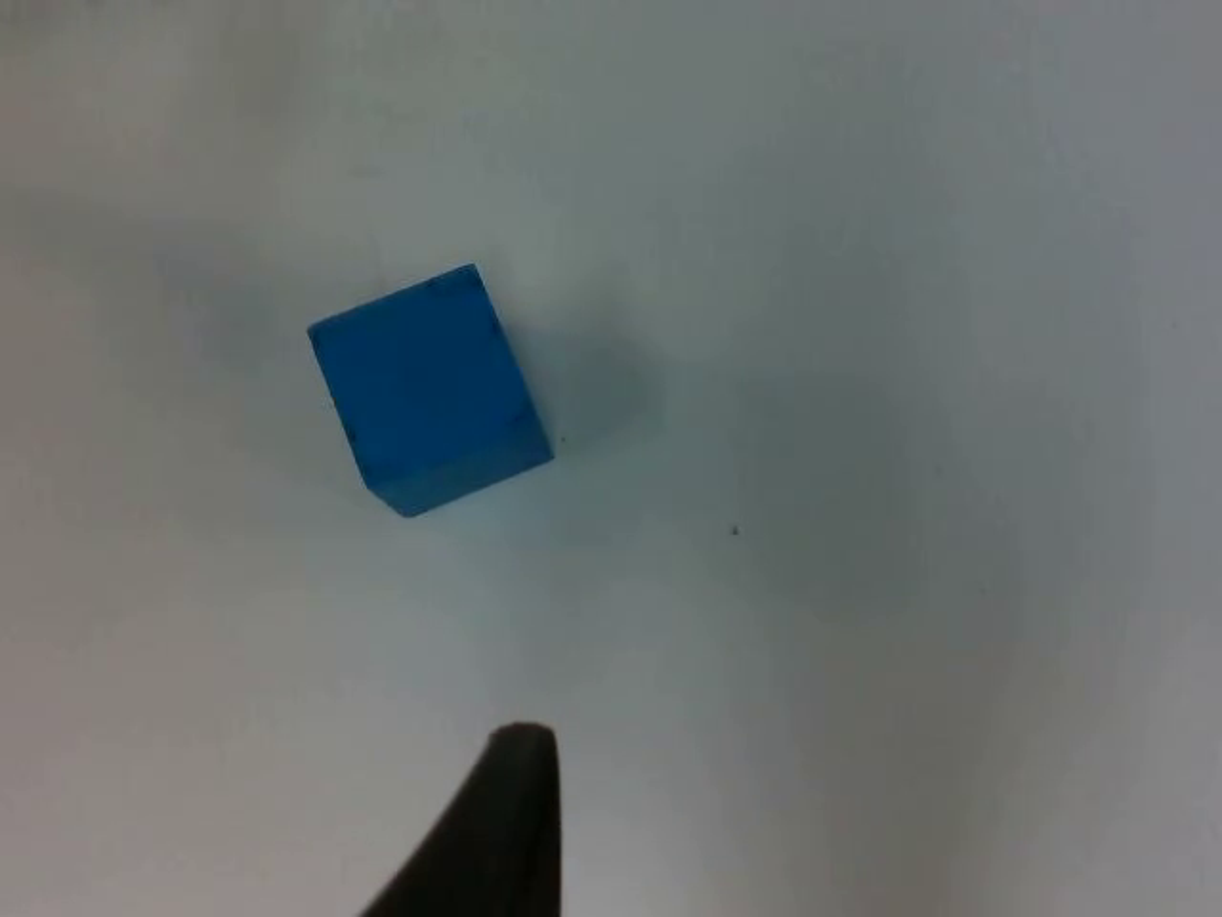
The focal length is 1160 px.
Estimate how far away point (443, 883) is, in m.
0.083
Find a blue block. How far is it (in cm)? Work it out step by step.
Position in the image: (430, 396)
Edge pixels: (390, 295), (467, 491)
Span in the image = √((467 - 390)² + (491 - 295)²) = 211 px
Real span ≈ 6.2 cm
Depth = focal length · real span / span in the image = 1160 · 6.2 / 211 = 34.1 cm
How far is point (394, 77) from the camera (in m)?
0.390
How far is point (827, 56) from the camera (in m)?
0.384
